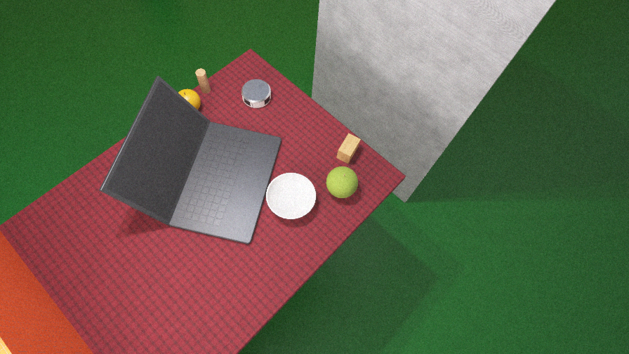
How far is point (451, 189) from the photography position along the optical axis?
6.411ft

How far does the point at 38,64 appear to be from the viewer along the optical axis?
2134 millimetres

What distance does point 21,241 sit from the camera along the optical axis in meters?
0.937

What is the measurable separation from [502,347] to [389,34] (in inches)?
54.29

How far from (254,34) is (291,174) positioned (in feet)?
5.207

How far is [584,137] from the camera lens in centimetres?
213.7

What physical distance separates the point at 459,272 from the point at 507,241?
299 millimetres

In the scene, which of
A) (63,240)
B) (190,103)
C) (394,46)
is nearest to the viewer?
(63,240)

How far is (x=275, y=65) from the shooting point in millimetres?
2226

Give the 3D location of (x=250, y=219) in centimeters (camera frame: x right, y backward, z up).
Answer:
(-16.3, -98.0, -10.8)

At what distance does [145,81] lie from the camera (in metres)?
2.127

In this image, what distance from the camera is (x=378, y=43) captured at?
1.295 metres

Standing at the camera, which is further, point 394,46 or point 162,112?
point 394,46

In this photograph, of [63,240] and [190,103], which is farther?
[190,103]

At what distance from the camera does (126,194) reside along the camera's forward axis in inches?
34.08

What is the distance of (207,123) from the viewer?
1085mm

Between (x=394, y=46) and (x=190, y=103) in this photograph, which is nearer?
(x=190, y=103)

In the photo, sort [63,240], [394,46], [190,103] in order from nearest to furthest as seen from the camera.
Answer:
[63,240] → [190,103] → [394,46]

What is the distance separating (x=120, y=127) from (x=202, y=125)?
116.6cm

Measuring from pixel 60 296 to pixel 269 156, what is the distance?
593 mm

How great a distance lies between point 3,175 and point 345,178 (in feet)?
5.911

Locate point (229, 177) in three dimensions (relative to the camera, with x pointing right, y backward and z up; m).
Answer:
(-0.225, -1.026, -0.001)

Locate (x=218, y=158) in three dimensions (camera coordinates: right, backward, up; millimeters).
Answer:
(-260, -1047, 50)
